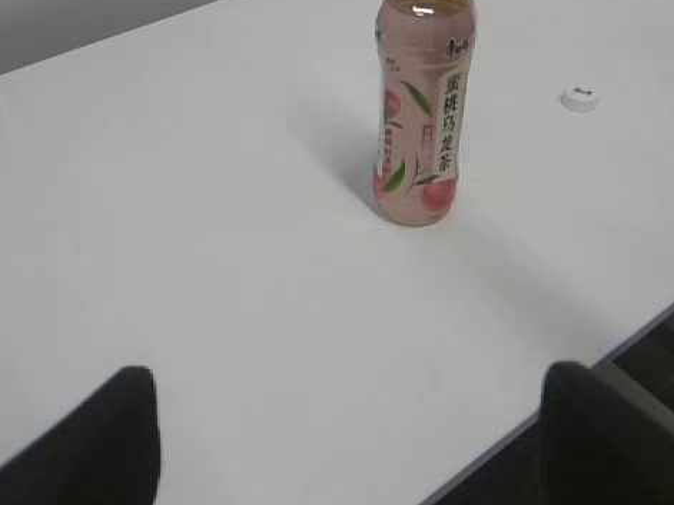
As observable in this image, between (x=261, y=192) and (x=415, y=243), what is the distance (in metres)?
0.13

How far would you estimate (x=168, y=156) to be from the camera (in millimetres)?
578

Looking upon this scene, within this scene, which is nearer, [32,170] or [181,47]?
[32,170]

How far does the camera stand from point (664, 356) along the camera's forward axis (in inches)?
49.75

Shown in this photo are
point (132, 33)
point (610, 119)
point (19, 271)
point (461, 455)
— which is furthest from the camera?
point (132, 33)

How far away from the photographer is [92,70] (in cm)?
66.9

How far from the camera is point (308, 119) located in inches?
23.91

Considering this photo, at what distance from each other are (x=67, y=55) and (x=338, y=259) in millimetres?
389

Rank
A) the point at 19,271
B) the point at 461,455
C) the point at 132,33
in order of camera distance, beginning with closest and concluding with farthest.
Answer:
the point at 461,455, the point at 19,271, the point at 132,33

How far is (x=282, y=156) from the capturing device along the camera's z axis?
57.4cm

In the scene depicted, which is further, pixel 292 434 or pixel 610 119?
pixel 610 119

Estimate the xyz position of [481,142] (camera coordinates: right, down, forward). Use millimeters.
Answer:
(119, -91, 577)

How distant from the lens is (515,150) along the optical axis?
56.9 cm

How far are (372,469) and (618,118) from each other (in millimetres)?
377

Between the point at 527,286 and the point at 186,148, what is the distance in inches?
11.71

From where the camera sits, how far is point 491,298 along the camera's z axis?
0.47 meters

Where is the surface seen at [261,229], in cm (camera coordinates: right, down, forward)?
(-5.6, -1.7, 51.6)

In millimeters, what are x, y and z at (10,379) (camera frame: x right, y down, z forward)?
(-199, 77, 436)

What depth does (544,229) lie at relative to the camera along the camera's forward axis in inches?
20.03

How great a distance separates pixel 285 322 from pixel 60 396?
0.462 feet

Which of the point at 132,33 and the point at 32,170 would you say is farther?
the point at 132,33

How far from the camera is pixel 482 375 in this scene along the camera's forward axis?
1.406ft

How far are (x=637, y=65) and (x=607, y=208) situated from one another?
20.5 centimetres
